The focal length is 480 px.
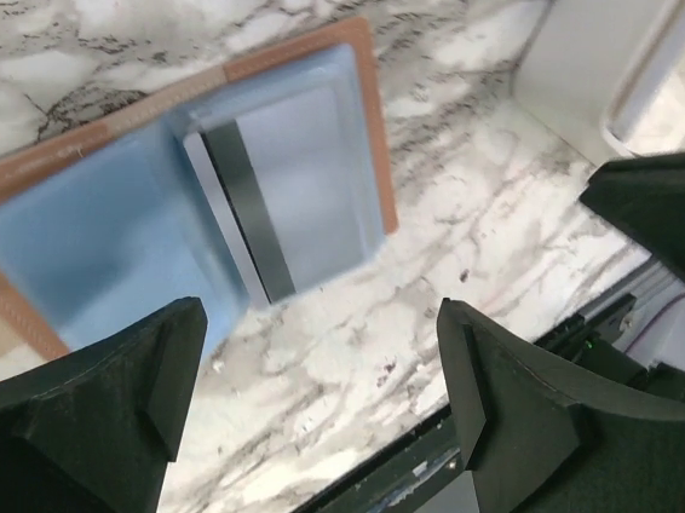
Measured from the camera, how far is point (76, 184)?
0.444 feet

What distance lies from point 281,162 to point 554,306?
0.351 m

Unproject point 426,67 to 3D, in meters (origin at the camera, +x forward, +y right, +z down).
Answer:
(0.212, 0.038, -0.085)

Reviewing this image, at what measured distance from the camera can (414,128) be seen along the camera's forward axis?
0.744 ft

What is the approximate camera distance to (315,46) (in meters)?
0.172

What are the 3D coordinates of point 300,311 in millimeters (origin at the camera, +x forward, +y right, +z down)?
(245, -21, 28)

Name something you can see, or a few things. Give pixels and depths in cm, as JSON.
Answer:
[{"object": "reddish-brown leather card holder", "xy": [370, 113], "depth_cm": 19.7}, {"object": "thin light grey-blue card", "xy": [308, 185], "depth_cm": 18.3}, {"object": "long white rectangular tray", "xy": [592, 39], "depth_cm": 21.0}]

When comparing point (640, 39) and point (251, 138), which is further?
point (640, 39)

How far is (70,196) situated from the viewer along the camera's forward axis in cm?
13.5

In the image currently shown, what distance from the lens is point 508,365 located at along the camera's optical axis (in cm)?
9.2

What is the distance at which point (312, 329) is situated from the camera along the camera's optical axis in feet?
0.844

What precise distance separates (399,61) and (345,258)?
8.9cm

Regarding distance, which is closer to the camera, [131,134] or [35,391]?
[35,391]

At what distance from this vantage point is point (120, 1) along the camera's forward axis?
0.136 m

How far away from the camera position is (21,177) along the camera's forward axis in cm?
13.6

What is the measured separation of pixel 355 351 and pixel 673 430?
248 millimetres

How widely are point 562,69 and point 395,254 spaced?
0.122 m

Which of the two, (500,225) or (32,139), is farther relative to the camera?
(500,225)
